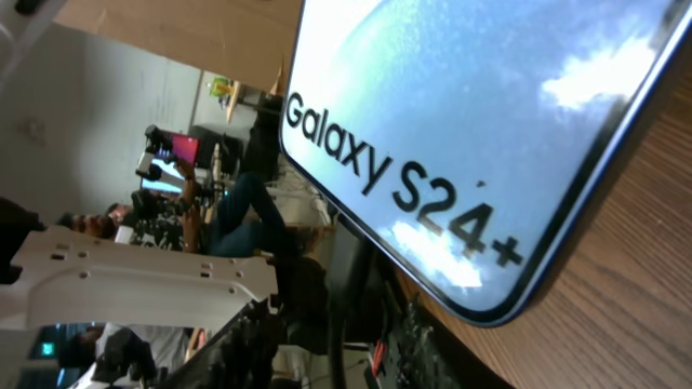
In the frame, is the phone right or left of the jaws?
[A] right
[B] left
A
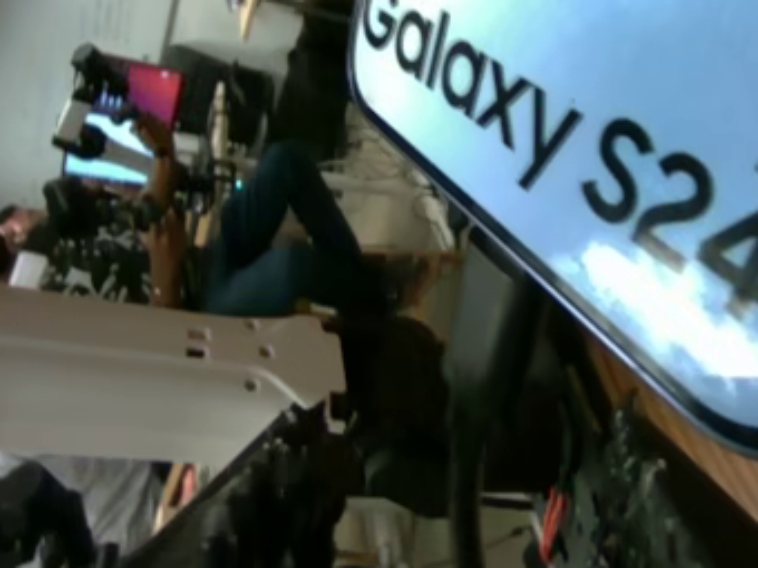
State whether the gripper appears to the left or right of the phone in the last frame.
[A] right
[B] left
B
